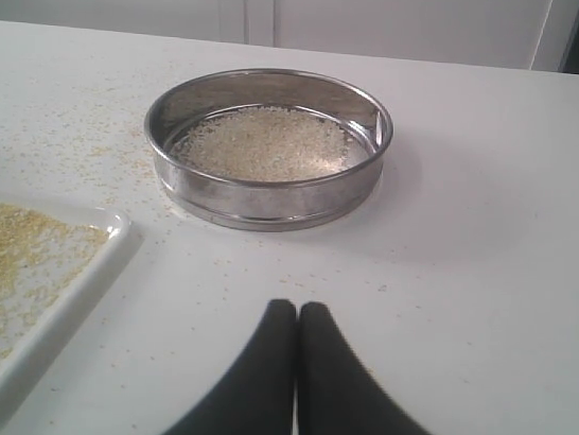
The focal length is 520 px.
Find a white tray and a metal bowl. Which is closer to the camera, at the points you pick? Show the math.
White tray: at (5, 387), depth ≈ 27.9 cm
Metal bowl: at (229, 202), depth ≈ 37.9 cm
Depths: 27.9 < 37.9
Closer to the camera: white tray
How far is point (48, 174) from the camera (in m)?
0.452
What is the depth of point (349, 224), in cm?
40.6
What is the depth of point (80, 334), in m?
0.312
